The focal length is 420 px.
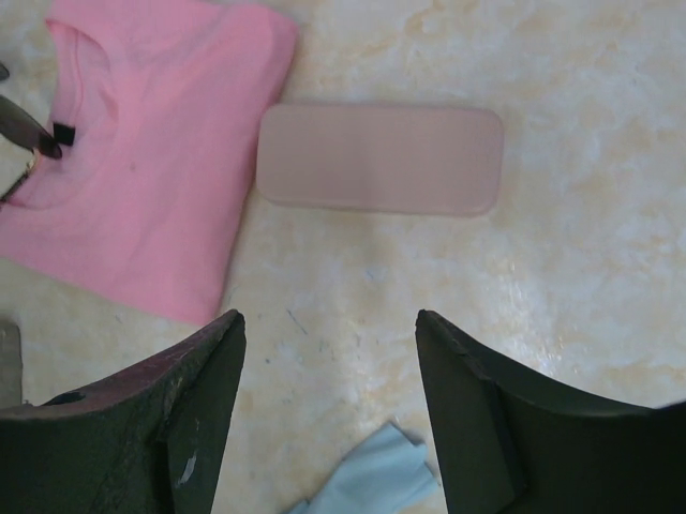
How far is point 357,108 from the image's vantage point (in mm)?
278

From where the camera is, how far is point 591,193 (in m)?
0.283

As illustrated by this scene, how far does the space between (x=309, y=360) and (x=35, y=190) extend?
0.257m

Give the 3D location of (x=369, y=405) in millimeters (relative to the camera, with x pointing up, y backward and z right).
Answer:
(-108, -312, 20)

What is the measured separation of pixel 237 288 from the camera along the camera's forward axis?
32.6cm

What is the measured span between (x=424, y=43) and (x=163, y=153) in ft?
0.670

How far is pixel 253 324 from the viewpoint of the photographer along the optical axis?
0.325 m

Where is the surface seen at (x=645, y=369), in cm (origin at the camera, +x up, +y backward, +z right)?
(-7.4, -28.1, 20.5)

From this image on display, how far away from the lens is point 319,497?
0.316 meters

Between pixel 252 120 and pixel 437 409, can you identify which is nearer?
pixel 437 409

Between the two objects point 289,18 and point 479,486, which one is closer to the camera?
point 479,486

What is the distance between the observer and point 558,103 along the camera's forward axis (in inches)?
11.19

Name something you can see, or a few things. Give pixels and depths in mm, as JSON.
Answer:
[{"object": "whole pink case", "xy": [381, 159], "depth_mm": 277}]

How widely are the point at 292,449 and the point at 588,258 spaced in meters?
0.257

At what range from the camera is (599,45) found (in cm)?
27.9

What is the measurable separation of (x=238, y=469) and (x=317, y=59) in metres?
0.322

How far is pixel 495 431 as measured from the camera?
3.02 inches

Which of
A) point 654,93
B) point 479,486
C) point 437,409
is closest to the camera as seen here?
point 479,486
